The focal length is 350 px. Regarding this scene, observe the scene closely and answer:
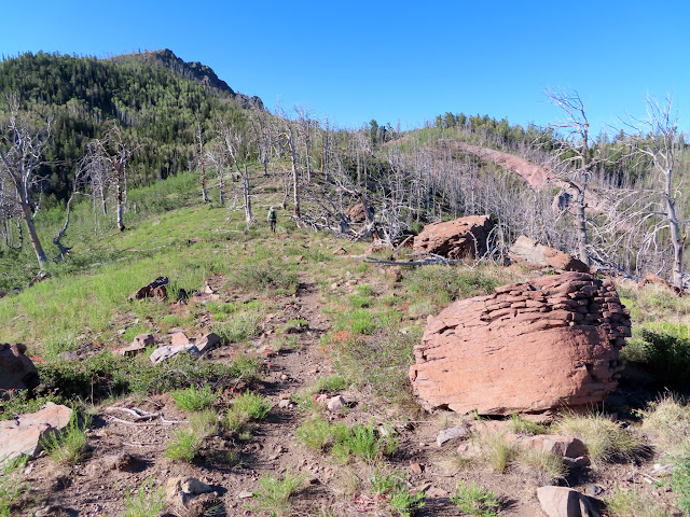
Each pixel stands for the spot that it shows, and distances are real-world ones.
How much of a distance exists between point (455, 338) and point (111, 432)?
4.26 metres

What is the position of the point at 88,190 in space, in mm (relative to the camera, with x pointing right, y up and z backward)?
(-32122, 8588, -44375)

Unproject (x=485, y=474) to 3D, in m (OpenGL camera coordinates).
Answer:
(1.29, -1.99, -3.25)

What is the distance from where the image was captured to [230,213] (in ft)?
79.8

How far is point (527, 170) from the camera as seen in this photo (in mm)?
70562

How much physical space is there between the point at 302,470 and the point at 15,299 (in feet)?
45.3

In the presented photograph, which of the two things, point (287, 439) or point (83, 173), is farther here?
point (83, 173)

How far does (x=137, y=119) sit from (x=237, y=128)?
2689 cm

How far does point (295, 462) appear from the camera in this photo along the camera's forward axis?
3666mm

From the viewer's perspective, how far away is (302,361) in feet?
20.9

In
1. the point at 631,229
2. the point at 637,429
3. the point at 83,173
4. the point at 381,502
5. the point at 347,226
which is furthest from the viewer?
the point at 83,173

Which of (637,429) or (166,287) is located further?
(166,287)

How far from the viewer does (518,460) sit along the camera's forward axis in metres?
3.25

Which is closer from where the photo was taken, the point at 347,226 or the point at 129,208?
the point at 347,226

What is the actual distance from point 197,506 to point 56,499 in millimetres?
1152

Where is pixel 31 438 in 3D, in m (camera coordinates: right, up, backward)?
(-3.11, -1.79, -3.51)

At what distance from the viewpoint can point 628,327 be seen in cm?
421

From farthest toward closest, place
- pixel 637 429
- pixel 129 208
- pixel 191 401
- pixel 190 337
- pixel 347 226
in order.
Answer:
1. pixel 129 208
2. pixel 347 226
3. pixel 190 337
4. pixel 191 401
5. pixel 637 429

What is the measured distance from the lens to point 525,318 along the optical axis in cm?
418

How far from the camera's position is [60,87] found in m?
67.9

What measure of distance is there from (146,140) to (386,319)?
6380 centimetres

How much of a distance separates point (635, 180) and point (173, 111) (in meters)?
93.9

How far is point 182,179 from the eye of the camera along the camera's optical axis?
43.0 metres
